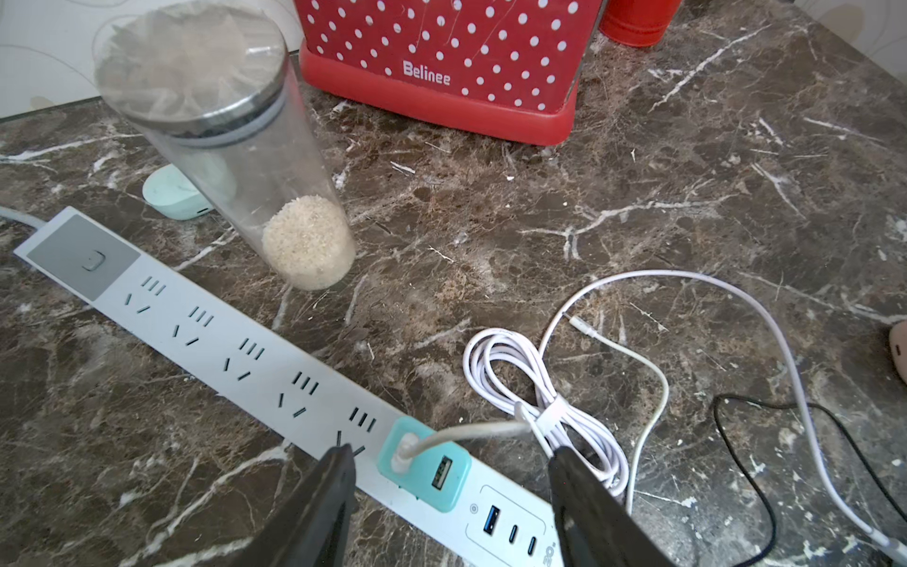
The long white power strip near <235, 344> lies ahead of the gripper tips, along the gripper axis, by 10.2 cm.
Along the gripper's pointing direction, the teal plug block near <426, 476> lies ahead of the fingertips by 2.9 cm.
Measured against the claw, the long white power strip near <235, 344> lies left.
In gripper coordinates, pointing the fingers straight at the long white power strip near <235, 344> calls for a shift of 13.7 cm to the left and 3.6 cm down.
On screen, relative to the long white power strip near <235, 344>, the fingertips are lower.
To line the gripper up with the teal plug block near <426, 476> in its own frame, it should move 1.0 cm to the left and 4.9 cm down.
